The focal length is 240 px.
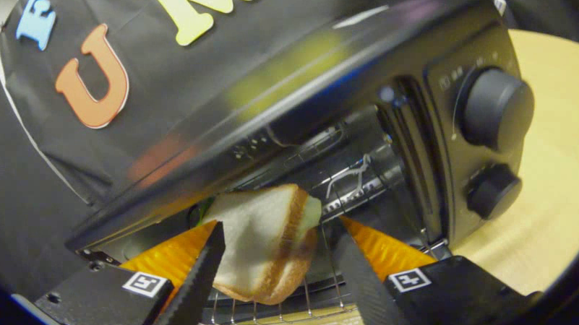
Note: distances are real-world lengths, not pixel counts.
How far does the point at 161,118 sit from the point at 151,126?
4.2 cm

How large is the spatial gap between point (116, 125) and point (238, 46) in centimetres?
42.7

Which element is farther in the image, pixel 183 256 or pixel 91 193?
pixel 91 193

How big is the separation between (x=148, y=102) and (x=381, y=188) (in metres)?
0.570

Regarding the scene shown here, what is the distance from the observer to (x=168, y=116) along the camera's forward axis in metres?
0.530

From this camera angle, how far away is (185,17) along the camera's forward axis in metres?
0.430

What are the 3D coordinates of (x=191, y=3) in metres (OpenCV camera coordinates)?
(-0.238, -0.440, 0.414)

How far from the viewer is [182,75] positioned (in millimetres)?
490

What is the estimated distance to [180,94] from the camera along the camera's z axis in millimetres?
509

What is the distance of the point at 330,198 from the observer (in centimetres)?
30.8

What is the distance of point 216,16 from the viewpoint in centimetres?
43.1

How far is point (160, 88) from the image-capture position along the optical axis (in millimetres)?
500

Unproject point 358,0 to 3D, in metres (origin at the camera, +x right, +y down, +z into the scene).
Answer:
(0.167, -0.414, 0.398)

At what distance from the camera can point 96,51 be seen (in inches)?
17.36

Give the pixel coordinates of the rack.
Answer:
(329, 279)

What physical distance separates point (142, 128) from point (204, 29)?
0.338 metres

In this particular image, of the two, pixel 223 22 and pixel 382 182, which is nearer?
pixel 382 182

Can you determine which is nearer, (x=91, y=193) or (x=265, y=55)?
(x=265, y=55)
